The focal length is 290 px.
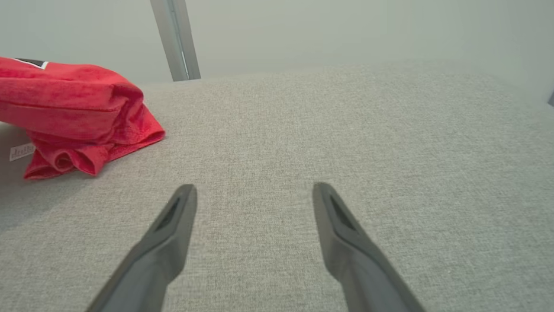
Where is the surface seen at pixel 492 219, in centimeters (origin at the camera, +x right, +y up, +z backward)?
(14.2, -4.2, -20.4)

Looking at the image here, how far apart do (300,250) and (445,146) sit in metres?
0.166

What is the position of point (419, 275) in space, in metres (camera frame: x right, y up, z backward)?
(0.082, -0.069, -0.173)

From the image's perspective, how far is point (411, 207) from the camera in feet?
0.692

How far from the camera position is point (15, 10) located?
0.598m

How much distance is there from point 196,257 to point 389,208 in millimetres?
136

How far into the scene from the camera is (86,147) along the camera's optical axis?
0.232 meters

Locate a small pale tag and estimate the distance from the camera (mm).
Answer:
[22, 150], 275 mm

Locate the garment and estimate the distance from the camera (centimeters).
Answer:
[60,92], 19.8 centimeters

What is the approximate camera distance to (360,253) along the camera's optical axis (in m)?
0.077

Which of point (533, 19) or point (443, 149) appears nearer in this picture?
point (443, 149)

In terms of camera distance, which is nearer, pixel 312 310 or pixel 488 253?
pixel 312 310

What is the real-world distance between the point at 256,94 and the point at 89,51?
1.831 feet

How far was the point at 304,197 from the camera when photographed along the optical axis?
0.714 feet

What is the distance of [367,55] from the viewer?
2.420 feet

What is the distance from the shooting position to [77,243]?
7.30 inches

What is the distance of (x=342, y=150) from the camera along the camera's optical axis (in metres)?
0.260

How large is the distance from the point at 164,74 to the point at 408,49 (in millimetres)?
593

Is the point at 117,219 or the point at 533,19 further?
the point at 533,19
